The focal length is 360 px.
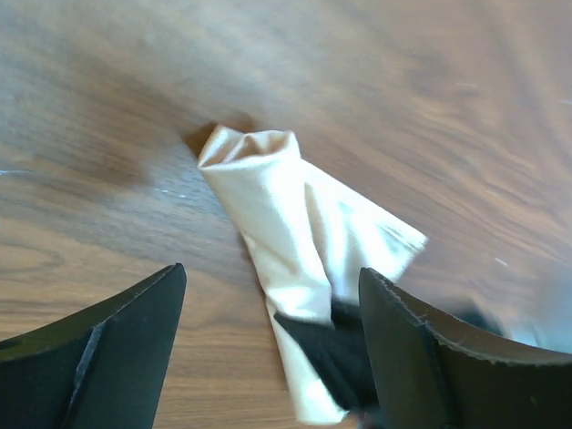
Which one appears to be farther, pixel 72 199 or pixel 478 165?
pixel 478 165

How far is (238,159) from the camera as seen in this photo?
0.557 feet

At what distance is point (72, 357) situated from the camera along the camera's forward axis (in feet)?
0.234

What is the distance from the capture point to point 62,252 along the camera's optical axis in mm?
182

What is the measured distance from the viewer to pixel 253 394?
0.305 m

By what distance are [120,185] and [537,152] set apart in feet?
1.108

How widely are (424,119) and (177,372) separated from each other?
0.249m

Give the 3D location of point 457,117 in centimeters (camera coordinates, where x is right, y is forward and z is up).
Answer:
(12.3, 25.1, 6.9)

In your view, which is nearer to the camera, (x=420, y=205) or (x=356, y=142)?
(x=356, y=142)

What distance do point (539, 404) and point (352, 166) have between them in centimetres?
19.4

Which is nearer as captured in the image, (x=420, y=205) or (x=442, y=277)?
(x=420, y=205)

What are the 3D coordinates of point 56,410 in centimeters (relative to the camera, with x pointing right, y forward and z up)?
(-4.3, 6.7, -3.7)

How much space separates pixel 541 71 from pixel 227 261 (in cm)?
27.2

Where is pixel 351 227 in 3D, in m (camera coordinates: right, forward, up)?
(0.047, 0.256, -0.009)

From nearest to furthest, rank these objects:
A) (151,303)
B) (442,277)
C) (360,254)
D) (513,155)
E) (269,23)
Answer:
1. (151,303)
2. (269,23)
3. (360,254)
4. (513,155)
5. (442,277)

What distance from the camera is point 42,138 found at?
155mm

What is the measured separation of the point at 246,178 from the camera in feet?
0.558

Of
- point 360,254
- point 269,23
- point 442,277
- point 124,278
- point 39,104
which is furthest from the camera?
point 442,277

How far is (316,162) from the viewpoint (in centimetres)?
22.0

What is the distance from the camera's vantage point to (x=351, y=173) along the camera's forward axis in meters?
0.235

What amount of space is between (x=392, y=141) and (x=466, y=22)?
3.30 inches

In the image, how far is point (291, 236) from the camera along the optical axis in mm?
198
